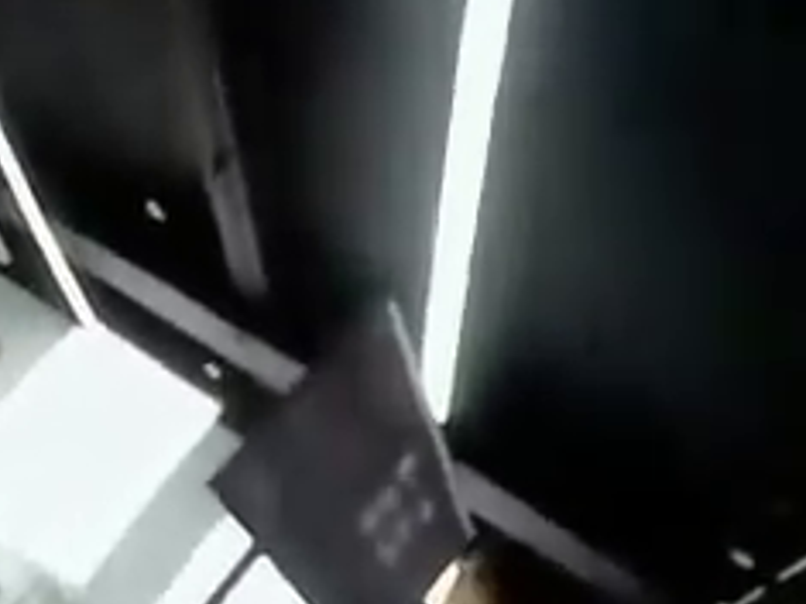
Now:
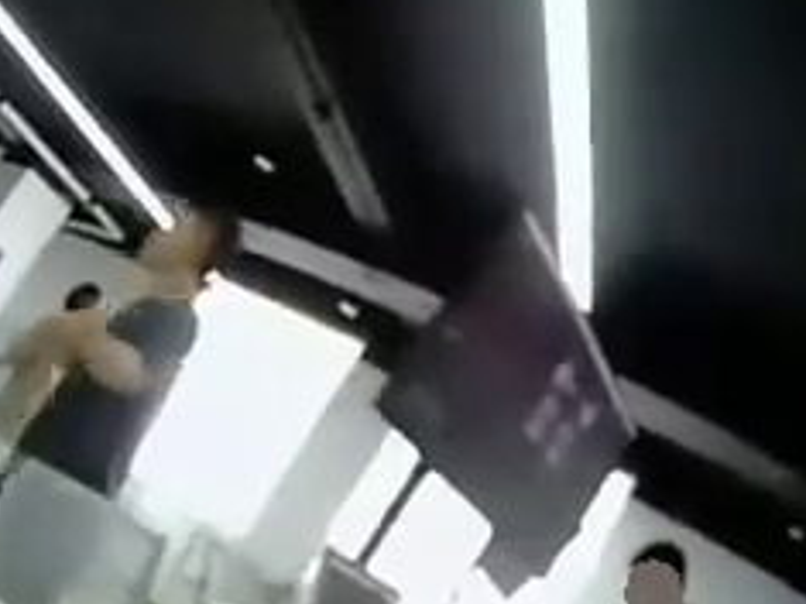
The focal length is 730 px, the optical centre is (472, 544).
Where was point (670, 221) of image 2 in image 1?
[538, 318]
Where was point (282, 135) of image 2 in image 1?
[177, 182]
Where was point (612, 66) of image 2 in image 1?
[508, 162]
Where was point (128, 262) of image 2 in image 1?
[10, 287]
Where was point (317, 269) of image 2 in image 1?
[189, 325]
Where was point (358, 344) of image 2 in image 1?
[216, 407]
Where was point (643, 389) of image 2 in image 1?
[488, 482]
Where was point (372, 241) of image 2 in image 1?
[245, 305]
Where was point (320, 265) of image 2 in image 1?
[193, 322]
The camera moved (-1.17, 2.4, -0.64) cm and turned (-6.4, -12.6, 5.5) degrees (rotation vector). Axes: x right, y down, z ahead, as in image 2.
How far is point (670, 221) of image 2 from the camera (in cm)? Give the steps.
Match in image 1: (538, 318)
Lens distortion: too large to triangulate
Depth by eye ≈ 266.4 cm
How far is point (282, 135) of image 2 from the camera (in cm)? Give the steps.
Match in image 1: (177, 182)
Lens distortion: too large to triangulate
Depth by eye ≈ 330.9 cm
